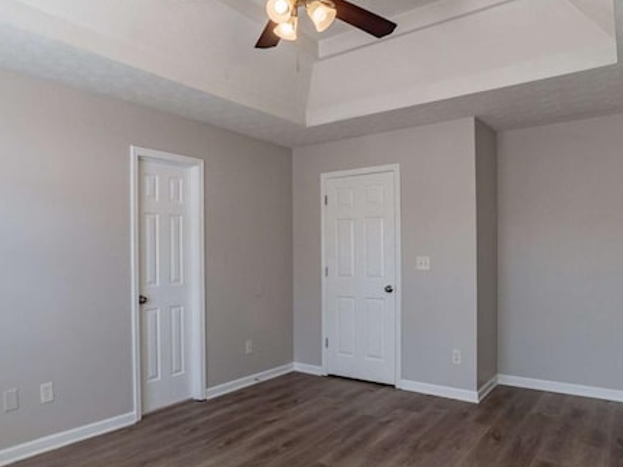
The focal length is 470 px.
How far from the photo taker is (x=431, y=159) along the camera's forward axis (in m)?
4.47

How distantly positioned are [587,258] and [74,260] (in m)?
4.29

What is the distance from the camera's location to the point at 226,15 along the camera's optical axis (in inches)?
128

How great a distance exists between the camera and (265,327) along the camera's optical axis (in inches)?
191

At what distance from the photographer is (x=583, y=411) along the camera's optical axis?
399cm

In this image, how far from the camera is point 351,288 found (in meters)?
4.92

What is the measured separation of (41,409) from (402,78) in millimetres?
3600

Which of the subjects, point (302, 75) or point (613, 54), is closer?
point (613, 54)

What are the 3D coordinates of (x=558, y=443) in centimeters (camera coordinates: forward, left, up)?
(333, -167, -143)

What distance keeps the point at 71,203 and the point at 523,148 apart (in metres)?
4.03

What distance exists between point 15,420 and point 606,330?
15.4 ft

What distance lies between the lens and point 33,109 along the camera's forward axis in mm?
2992

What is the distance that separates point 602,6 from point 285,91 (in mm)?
2243

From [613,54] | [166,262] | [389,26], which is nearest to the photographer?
[389,26]

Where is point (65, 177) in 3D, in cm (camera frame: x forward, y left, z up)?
(316, 171, 39)

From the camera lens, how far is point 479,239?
14.1 feet

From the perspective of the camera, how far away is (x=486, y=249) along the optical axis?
4508 millimetres

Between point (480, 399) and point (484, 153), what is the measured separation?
7.22ft

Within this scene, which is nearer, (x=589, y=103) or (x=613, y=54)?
(x=613, y=54)

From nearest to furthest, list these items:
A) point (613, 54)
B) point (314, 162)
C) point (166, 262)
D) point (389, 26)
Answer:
point (389, 26)
point (613, 54)
point (166, 262)
point (314, 162)

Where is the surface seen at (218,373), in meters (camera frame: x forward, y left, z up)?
(4.28, 0.86, -1.30)

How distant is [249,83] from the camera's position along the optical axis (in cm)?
375

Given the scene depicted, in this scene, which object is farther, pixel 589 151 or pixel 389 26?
pixel 589 151
